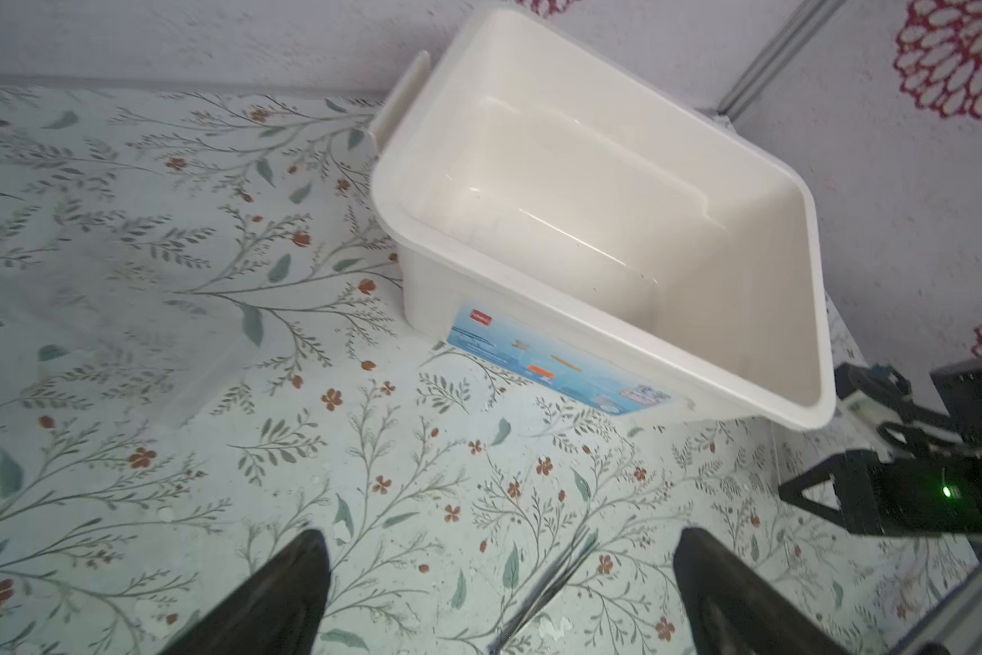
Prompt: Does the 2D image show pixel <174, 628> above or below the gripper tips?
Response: below

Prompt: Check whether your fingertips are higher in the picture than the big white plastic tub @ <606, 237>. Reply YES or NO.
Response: NO

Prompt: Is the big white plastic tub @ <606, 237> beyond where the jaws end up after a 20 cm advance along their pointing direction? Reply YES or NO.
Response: YES

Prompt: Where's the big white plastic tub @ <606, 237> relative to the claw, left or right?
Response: right

